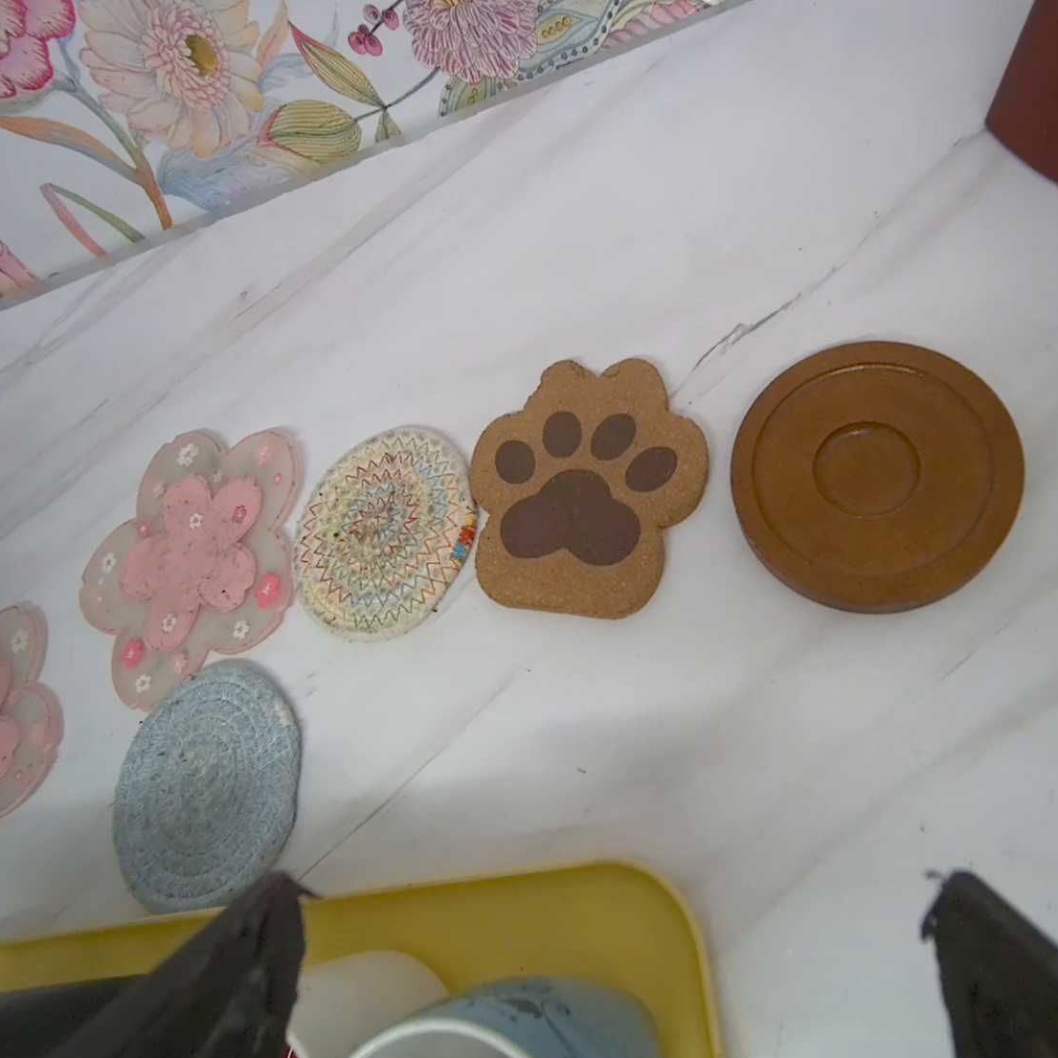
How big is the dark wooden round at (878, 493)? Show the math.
Physical size ≈ 10.9 cm
Endpoints: (871, 343), (884, 612)
Size in the image = √((884 - 871)² + (612 - 343)²) = 269 px
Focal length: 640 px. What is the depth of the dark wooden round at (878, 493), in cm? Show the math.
Depth = focal length × physical size / size in the image = 640 × 10.9 / 269 = 25.9 cm
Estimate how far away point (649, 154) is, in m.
0.365
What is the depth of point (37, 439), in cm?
44.6
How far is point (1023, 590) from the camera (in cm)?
23.5
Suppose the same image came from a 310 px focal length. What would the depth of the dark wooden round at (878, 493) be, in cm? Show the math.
Depth = focal length × physical size / size in the image = 310 × 10.9 / 269 = 12.6 cm
